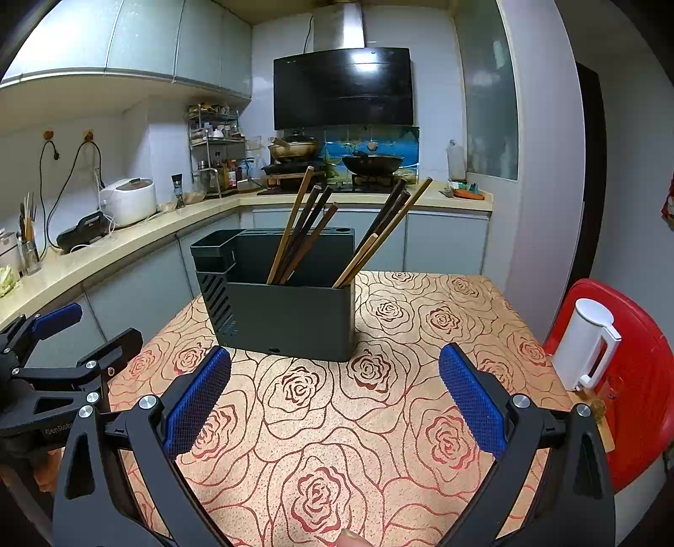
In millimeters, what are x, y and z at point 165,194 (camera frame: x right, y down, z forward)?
(-877, -426, 1090)

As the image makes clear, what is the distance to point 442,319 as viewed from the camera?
40.8 cm

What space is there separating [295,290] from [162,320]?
2.461 feet

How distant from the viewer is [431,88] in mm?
1199

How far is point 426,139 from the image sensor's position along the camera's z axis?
4.455ft

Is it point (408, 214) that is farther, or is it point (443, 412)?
point (408, 214)

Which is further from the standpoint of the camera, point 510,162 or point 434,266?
point 434,266

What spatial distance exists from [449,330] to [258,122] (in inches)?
69.20

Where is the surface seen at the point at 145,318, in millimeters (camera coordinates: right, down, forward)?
(-624, 140, 686)

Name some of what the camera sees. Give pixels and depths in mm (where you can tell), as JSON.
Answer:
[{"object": "white kettle", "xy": [586, 341]}, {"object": "rose-patterned table", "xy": [337, 421], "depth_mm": 248}, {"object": "red chair", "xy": [632, 379]}, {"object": "dark grey utensil holder", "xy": [291, 307], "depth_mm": 306}]

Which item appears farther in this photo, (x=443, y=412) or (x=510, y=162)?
(x=510, y=162)

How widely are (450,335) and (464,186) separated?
123.8cm

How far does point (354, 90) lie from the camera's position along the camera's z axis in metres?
1.216

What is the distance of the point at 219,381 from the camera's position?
0.094 m

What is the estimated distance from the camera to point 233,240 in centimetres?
31.8

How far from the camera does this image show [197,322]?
0.421m

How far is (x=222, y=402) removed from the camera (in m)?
0.267

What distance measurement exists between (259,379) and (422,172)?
5.020 ft
